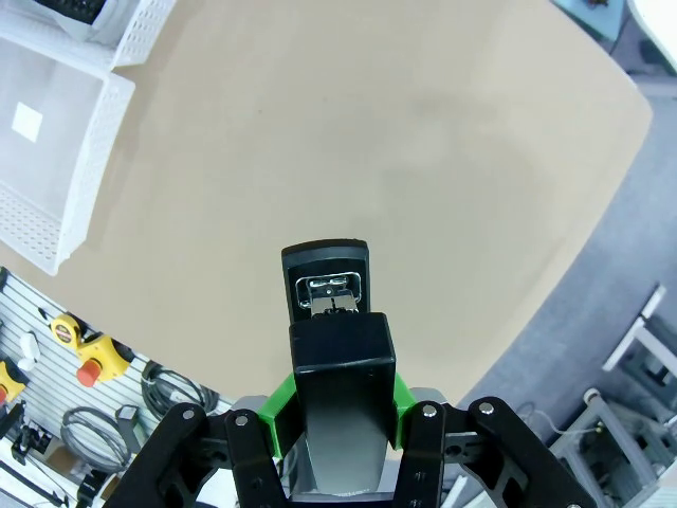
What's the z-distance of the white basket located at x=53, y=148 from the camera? Approximately 34.0cm.
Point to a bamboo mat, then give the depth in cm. Not in the image.
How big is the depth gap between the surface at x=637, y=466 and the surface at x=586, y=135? Approximately 74.5cm.
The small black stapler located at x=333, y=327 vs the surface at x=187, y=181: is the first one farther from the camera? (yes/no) No.
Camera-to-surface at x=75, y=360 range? Approximately 62.5cm.
